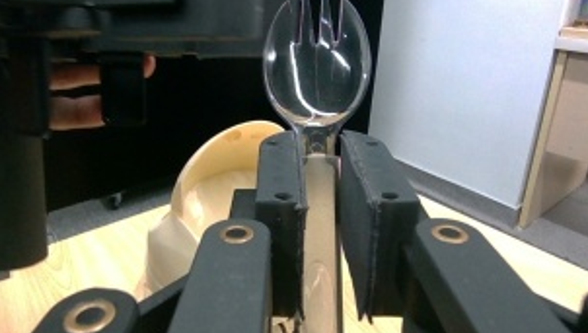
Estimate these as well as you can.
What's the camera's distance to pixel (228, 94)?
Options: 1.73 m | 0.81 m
1.73 m
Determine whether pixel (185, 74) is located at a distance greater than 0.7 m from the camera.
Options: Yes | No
Yes
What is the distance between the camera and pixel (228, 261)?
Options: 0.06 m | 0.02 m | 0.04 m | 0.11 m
0.06 m
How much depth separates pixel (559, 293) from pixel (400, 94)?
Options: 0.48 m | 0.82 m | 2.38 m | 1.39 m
1.39 m
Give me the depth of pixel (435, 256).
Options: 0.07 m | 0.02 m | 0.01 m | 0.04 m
0.07 m
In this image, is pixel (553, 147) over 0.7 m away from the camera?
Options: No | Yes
Yes
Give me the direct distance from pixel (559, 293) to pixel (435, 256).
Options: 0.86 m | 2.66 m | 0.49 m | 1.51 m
0.49 m
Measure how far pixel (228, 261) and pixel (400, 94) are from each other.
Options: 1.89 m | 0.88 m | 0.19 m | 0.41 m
1.89 m
